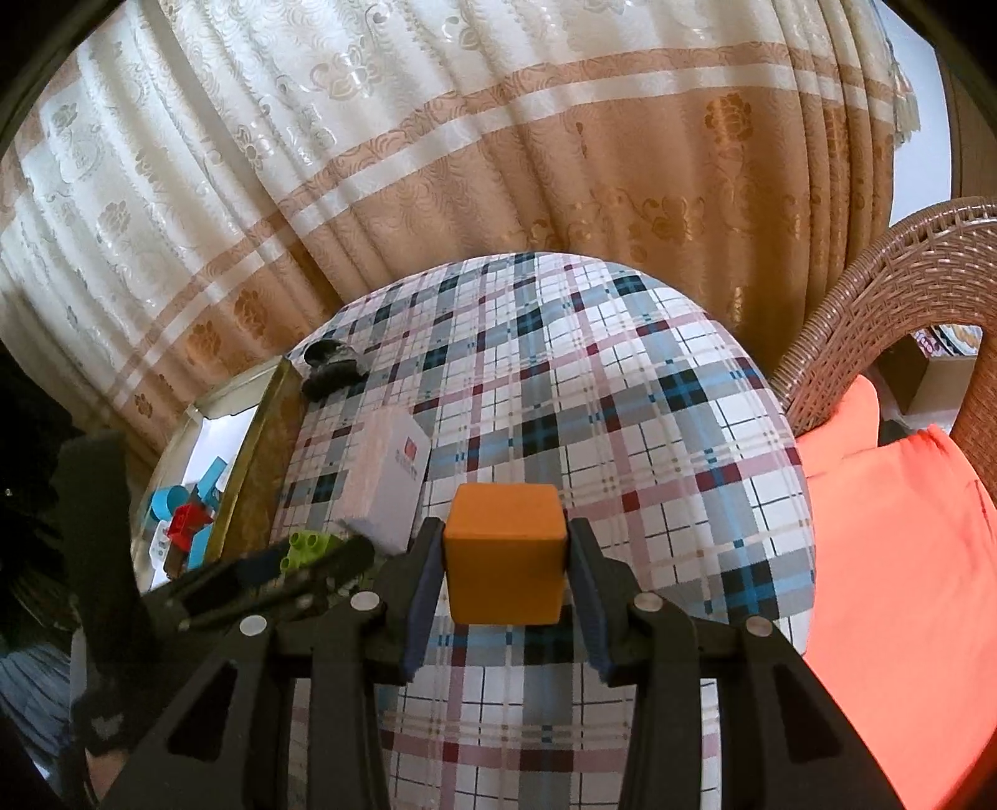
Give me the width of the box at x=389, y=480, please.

Roughly 0.044 metres

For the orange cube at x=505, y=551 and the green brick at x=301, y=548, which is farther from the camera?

The green brick

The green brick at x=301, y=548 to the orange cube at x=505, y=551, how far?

Roughly 0.136 metres

